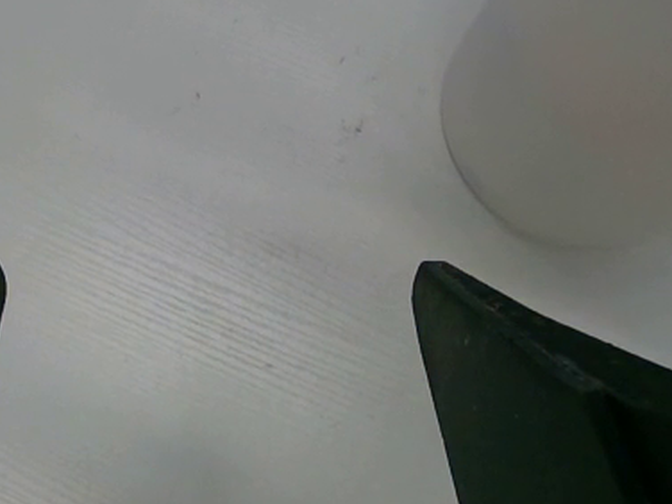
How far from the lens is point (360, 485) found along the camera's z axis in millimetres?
367

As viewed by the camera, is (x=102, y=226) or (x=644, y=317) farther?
(x=644, y=317)

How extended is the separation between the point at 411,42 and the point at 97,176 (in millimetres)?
204

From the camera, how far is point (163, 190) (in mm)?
377

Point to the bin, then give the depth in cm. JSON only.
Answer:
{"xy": [635, 58], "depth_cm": 24.1}

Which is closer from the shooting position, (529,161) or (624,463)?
(624,463)

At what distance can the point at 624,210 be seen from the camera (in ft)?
1.066

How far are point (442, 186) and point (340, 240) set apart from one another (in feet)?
0.223

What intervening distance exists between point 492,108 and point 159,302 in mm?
194

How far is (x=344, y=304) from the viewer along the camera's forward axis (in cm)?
38.4

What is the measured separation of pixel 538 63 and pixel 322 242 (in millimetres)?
150

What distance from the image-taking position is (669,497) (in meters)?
0.072

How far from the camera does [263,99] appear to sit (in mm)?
398

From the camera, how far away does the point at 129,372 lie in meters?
0.355

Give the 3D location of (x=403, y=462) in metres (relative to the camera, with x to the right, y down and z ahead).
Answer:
(0.033, 0.106, 0.374)

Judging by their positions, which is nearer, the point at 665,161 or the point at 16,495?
the point at 665,161

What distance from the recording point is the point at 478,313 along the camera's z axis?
0.120 m

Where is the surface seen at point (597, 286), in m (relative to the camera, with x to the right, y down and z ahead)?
(0.143, 0.018, 0.414)
